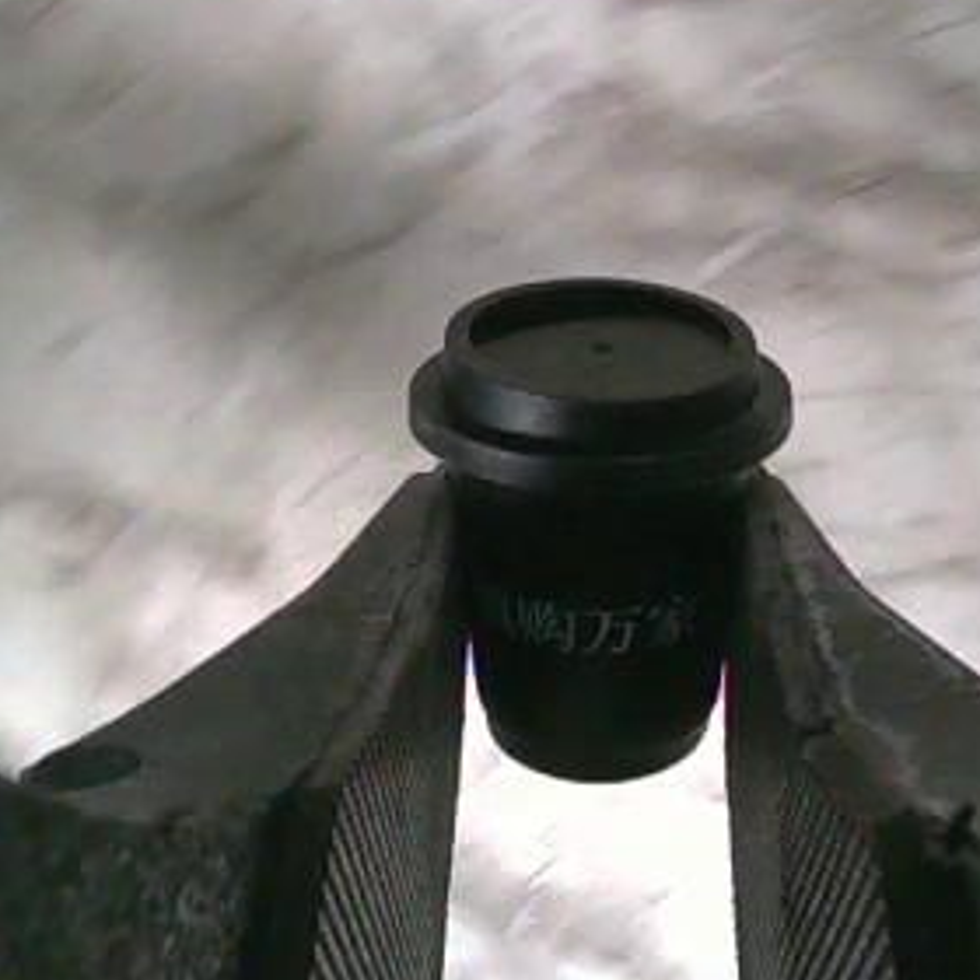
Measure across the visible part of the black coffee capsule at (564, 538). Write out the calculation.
Real span ≈ 4.9 cm
Opposite edges: (506, 752), (633, 286)
Apparent span = √((633 - 506)² + (752 - 286)²) = 483 px
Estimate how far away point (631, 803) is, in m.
0.296
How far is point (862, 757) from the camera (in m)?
0.074
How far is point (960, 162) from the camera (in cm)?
27.4
